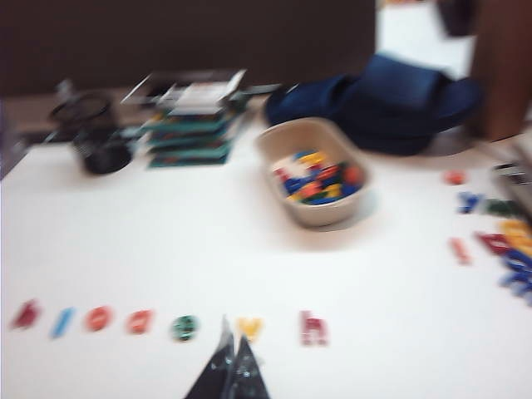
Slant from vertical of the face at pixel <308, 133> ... 12°
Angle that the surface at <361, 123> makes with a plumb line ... 2°
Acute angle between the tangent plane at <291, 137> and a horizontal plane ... 76°
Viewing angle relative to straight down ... 50°
